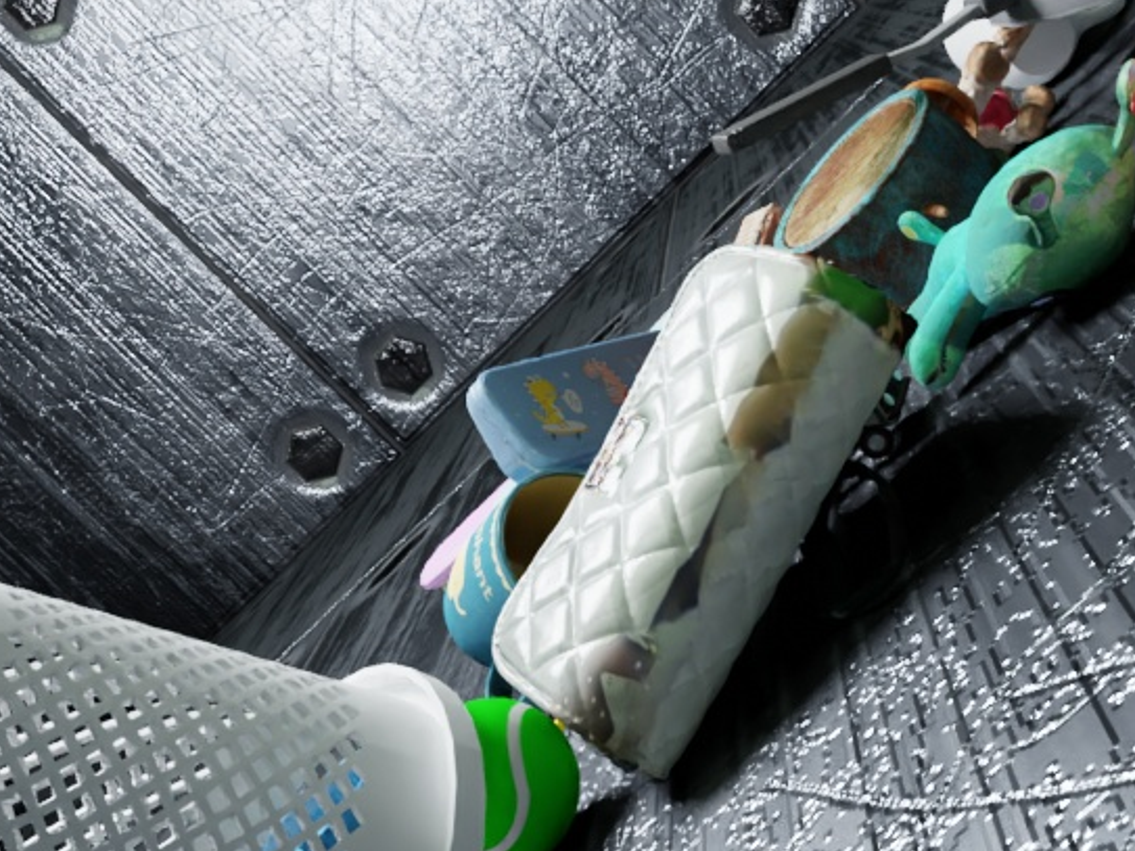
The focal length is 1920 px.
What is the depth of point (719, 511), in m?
0.684
